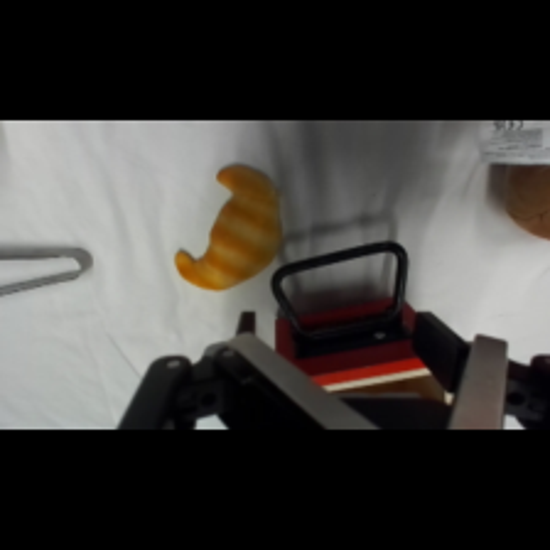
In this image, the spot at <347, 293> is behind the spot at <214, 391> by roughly 16.9 cm.
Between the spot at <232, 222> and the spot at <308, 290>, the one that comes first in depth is the spot at <232, 222>.
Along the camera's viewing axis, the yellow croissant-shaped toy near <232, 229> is 22.4 cm out.
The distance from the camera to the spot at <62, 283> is 26.6 cm.
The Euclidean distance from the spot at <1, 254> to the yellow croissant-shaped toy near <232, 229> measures 20.6 cm.
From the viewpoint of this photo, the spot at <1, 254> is 25.5 cm away.
